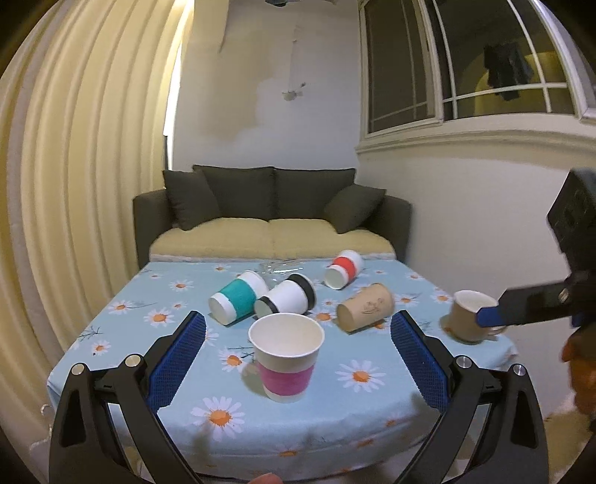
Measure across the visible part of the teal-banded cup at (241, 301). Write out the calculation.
Real span: about 6.3 cm
Opposite edges: (228, 284), (250, 314)
Span in pixels = sqrt((250 - 228)^2 + (314 - 284)^2) = 37 px
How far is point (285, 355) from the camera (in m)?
0.204
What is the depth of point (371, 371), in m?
0.275
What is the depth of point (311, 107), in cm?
144.6
